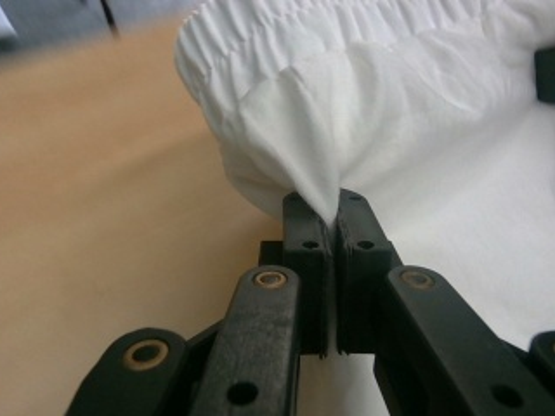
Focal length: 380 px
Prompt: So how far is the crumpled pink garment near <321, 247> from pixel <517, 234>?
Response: I don't see a crumpled pink garment.

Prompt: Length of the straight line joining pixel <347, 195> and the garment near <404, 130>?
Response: About 42 mm.

